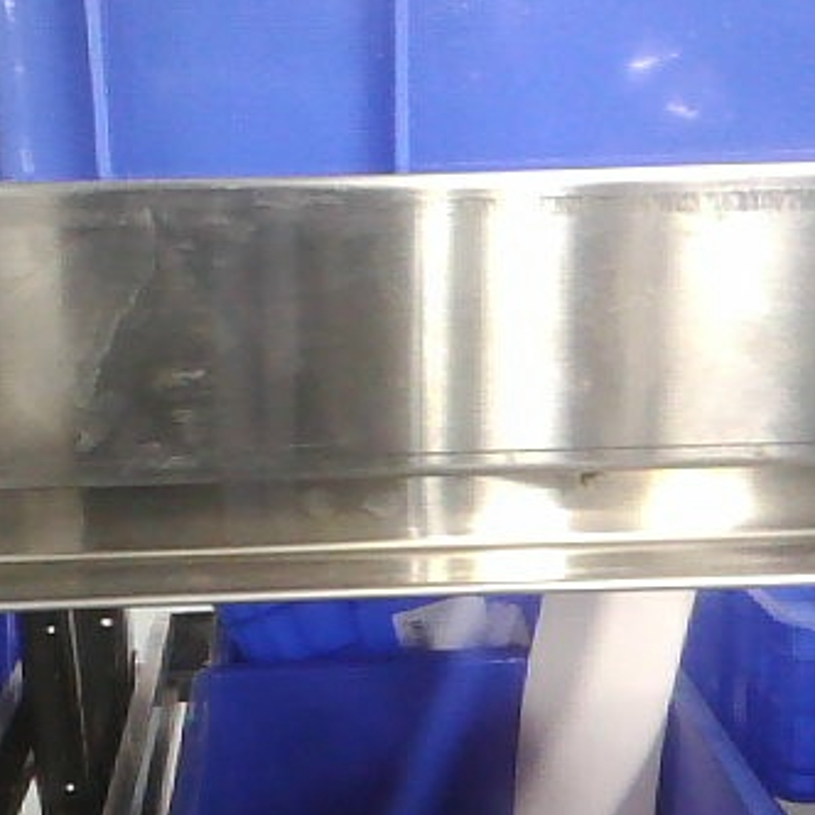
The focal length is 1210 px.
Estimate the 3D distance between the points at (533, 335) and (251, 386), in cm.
6.5
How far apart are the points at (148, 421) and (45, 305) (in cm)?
3.4
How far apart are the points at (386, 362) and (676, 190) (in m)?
0.075
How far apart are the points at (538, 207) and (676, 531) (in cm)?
10.2
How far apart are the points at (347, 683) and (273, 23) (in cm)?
67.9
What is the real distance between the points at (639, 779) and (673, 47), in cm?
67.2
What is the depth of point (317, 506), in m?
0.316
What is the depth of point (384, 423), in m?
0.279
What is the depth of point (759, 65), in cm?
27.8
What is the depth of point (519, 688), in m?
0.892
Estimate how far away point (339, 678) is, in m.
0.899
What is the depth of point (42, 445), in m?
0.276
